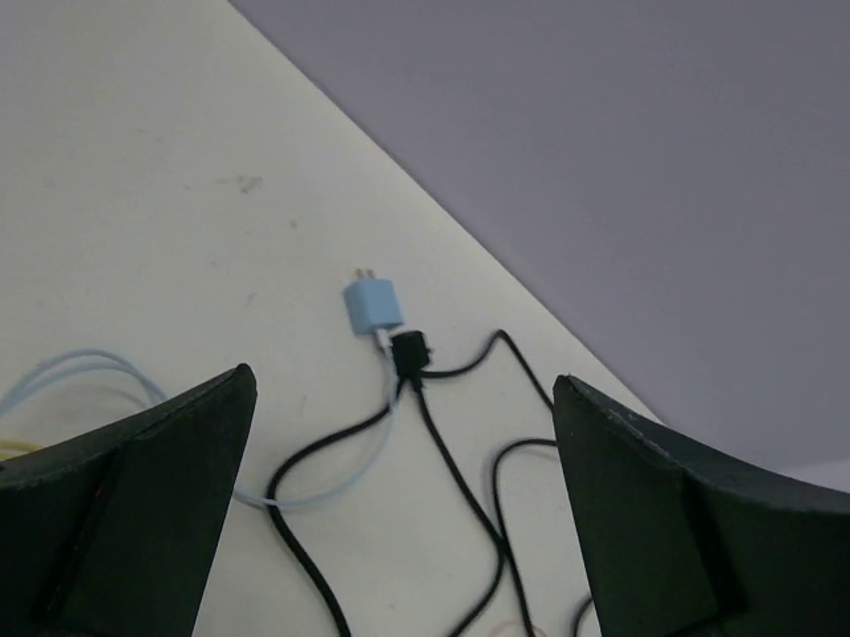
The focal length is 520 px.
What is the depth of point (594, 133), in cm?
51.5
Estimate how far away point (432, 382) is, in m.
0.494
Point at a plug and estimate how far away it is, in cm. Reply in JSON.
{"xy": [369, 297], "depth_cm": 44.6}
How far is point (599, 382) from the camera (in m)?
0.729
